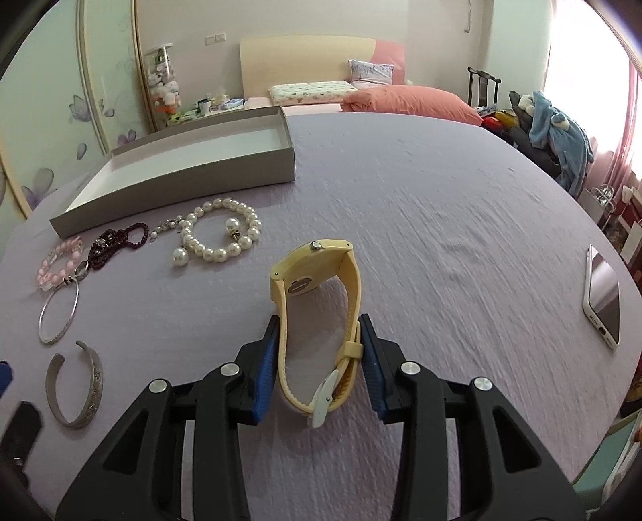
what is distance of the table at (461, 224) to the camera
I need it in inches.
7.5
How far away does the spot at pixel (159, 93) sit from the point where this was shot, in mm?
1334
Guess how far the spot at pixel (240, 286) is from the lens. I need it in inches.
5.9
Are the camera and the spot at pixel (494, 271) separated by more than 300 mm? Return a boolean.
False
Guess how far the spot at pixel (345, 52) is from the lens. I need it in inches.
62.8
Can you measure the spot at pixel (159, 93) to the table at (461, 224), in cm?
224.6
